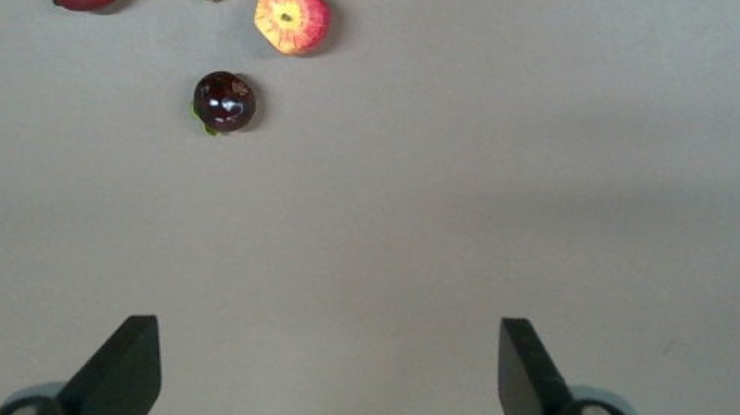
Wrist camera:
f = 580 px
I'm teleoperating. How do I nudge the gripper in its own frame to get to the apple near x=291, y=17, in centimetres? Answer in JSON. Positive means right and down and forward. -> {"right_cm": -5.8, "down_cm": -13.3, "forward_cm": 37.6}
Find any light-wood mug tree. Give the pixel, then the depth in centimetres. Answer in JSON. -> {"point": null, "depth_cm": null}
